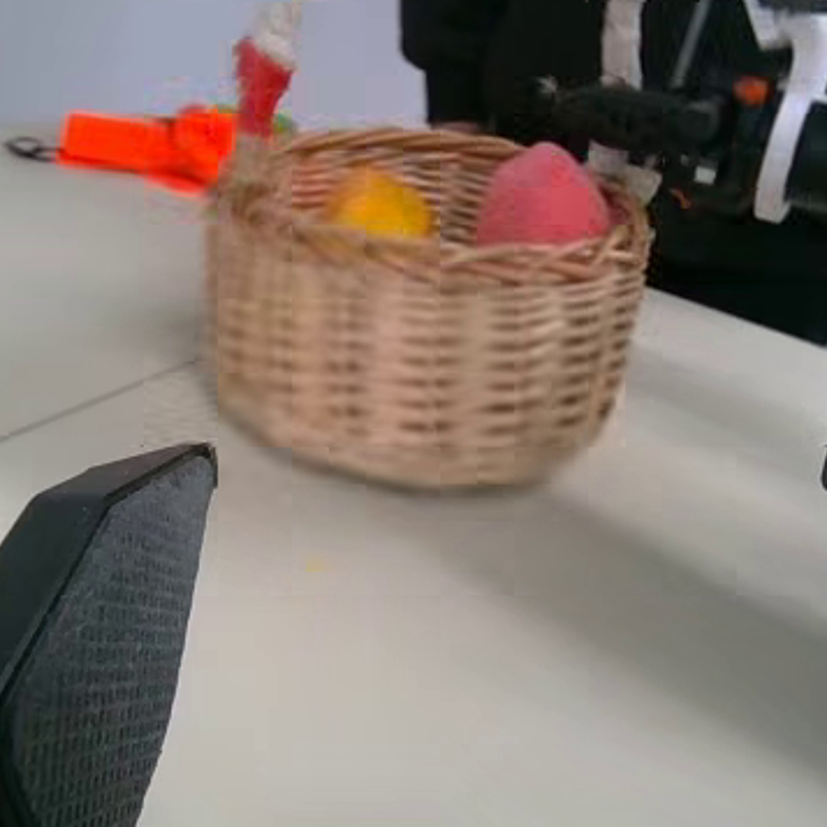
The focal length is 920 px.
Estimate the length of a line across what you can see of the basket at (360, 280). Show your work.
True size ≈ 18.0 cm
Edge pixels: (207, 239), (626, 351)
Size in pixels = √((626 - 207)² + (351 - 239)²) = 434 px
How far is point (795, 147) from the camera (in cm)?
38.3
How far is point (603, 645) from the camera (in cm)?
31.4
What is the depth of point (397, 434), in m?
0.358
